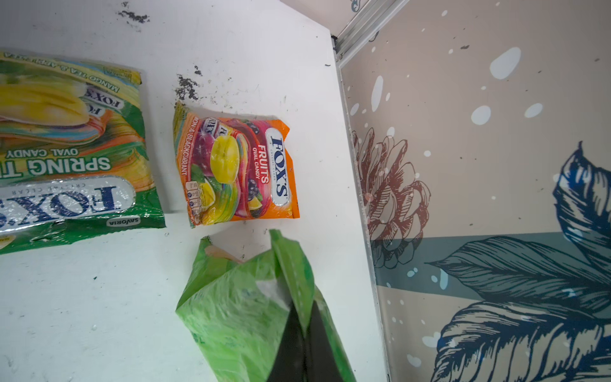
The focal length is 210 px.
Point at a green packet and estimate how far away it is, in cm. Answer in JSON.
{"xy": [77, 185], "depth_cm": 17.1}
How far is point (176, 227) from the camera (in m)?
0.228
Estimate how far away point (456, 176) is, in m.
0.322
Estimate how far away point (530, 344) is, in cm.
25.6
